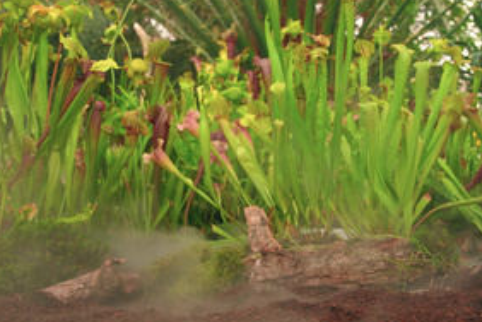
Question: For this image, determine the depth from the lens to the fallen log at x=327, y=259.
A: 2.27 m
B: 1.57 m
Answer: B: 1.57 m

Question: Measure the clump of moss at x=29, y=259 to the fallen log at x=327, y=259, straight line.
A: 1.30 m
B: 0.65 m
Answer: B: 0.65 m

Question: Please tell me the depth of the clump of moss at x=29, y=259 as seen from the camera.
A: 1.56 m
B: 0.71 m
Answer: A: 1.56 m

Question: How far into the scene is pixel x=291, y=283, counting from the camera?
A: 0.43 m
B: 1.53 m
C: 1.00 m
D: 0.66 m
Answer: B: 1.53 m

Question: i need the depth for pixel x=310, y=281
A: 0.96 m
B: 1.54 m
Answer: B: 1.54 m

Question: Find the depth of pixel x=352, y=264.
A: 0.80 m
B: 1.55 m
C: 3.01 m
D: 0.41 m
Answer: B: 1.55 m

